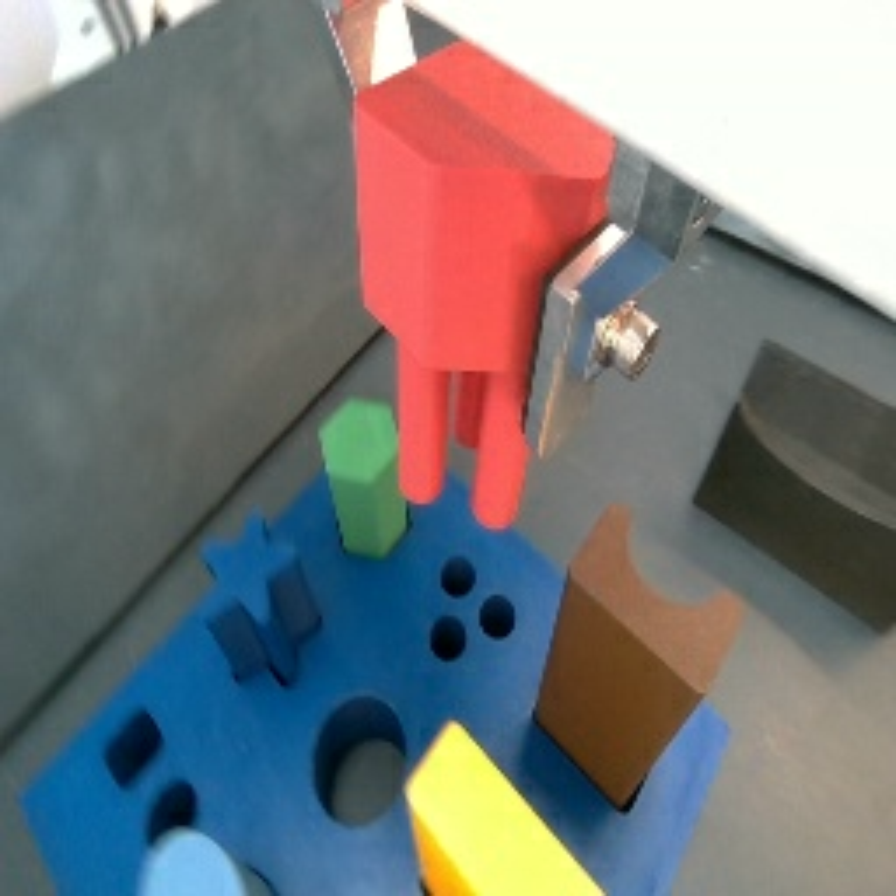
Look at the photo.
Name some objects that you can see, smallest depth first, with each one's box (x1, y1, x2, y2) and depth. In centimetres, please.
yellow block: [406, 721, 602, 896], 14.0 cm
brown block: [536, 508, 742, 808], 17.6 cm
blue star-shaped block: [203, 514, 318, 682], 23.0 cm
green hexagonal block: [318, 399, 406, 560], 26.7 cm
blue peg board: [24, 476, 728, 896], 28.1 cm
dark gray curved block: [693, 343, 896, 630], 36.9 cm

